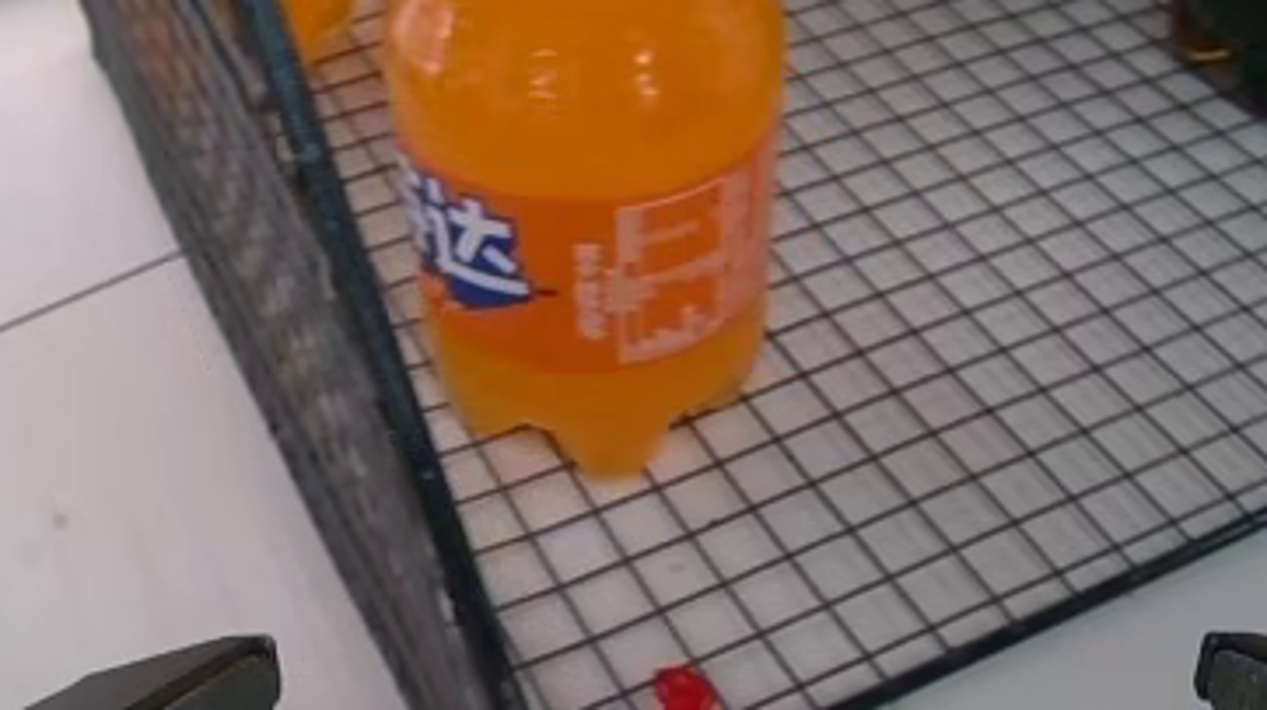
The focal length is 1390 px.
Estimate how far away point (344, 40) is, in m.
0.332
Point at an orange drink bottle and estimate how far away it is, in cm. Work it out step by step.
Pixel: (579, 89)
Edges: (390, 90), (778, 90)
Size in pixels = 778 - 390 = 388 px
True size ≈ 5.6 cm
Distance = focal length * true size / size in pixels = 1390 * 5.6 / 388 = 20.1 cm
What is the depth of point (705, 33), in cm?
19.1
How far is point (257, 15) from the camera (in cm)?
11.3
